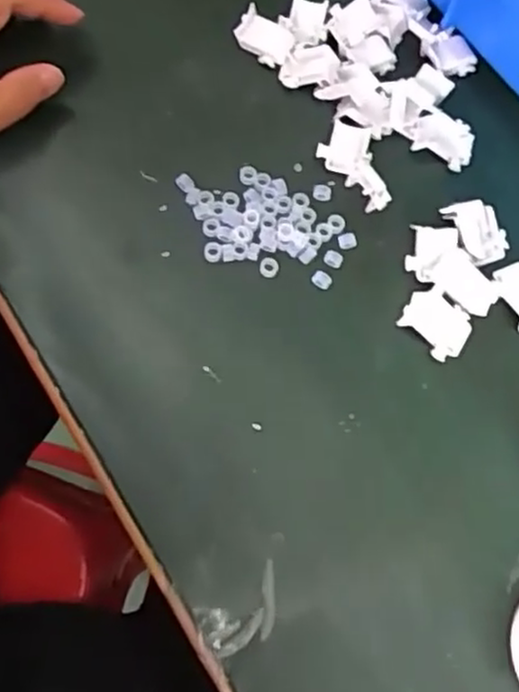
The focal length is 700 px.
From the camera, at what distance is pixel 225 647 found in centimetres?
32.1

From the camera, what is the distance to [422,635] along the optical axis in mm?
330

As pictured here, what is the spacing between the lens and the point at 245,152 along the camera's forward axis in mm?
376

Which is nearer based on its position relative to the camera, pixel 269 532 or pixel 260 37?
pixel 269 532

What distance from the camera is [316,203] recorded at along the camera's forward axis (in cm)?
37.5

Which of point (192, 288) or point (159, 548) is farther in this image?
point (192, 288)

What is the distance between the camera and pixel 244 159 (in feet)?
1.229

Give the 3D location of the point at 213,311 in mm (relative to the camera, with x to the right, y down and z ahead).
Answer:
(-24, -19, 360)

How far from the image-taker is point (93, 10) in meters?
0.390

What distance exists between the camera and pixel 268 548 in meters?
0.332

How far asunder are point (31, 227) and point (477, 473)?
254mm

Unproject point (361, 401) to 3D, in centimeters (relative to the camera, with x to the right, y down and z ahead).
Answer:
(5.1, 2.6, 35.3)

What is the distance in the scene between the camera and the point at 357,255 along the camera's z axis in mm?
372

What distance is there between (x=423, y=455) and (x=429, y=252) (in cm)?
10.4

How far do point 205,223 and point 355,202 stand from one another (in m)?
0.084

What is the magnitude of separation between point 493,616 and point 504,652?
0.048 ft

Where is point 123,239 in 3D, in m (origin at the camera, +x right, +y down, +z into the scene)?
(-0.071, -0.057, 0.364)

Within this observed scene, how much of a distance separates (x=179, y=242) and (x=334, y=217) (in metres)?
0.084

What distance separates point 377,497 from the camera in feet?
1.119

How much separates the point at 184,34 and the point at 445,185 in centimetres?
17.6

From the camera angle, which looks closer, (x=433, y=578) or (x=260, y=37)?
(x=433, y=578)
